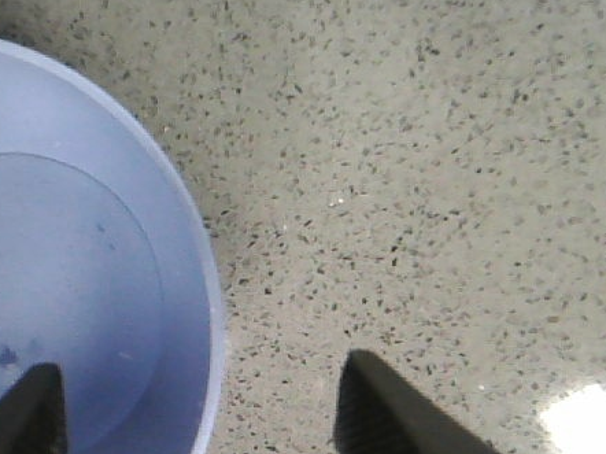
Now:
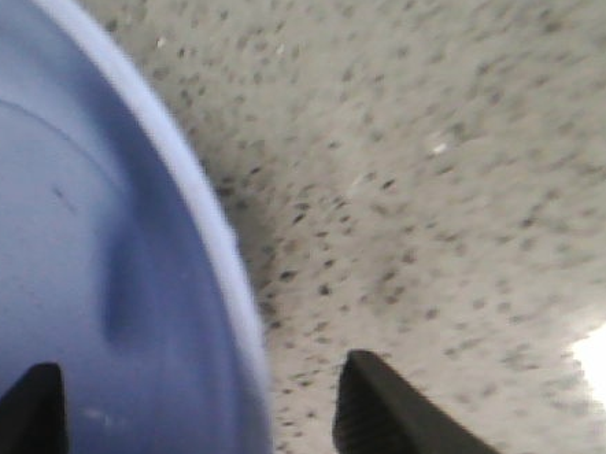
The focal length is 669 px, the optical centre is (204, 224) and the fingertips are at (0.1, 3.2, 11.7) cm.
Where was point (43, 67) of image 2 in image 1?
[99, 145]
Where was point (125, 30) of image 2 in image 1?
[144, 121]
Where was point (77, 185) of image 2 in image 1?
[109, 219]
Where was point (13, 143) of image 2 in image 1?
[68, 192]
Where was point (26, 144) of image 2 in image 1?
[77, 193]
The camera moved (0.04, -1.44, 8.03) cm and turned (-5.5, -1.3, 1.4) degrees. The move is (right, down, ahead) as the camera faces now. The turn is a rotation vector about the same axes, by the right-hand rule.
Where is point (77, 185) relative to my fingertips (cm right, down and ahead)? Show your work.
Same point in image 1: (109, 219)
Lens distortion: small
Without the rotation = (109, 219) rotated by (5.5, 1.3, -1.4) degrees = (123, 157)
Shift in x = 123 - 77 = 46 px
Pixels from centre = 123 - 204 = -81 px
Depth = (focal length * move right - pixels from centre * move ahead) / shift = (669 * 0.04 - (-81) * 8.03) / 46 = (26.76 - (-650.43)) / 46 = 677.19 / 46 = 14.7 cm
Right of the camera = (x - centre x) * depth / focal length = (77 - 204) * 14.7 / 669 = -2.8 cm
Down from the camera = (y - centre y) * depth / focal length = (185 - 224) * 14.7 / 669 = -0.9 cm
Offset = (right, down, depth) - fingertips = (-2.8, -0.9, 14.7) - (0.1, 3.2, 11.7) = (-2.9, -4.1, 3.0) cm
Is that point where the fingertips would close? no
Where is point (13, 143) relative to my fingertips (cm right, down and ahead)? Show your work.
Same point in image 1: (68, 192)
Lens distortion: small
Without the rotation = (68, 192) rotated by (5.5, 1.3, -1.4) degrees = (81, 131)
Shift in x = 81 - 13 = 68 px
Pixels from centre = 81 - 204 = -123 px
Depth = (focal length * move right - pixels from centre * move ahead) / shift = (669 * 0.04 - (-123) * 8.03) / 68 = (26.76 - (-987.69)) / 68 = 1014.45 / 68 = 14.9 cm
Right of the camera = (x - centre x) * depth / focal length = (13 - 204) * 14.9 / 669 = -4.3 cm
Down from the camera = (y - centre y) * depth / focal length = (143 - 224) * 14.9 / 669 = -1.8 cm
Offset = (right, down, depth) - fingertips = (-4.3, -1.8, 14.9) - (0.1, 3.2, 11.7) = (-4.4, -5.0, 3.2) cm
Is that point where the fingertips would close? no
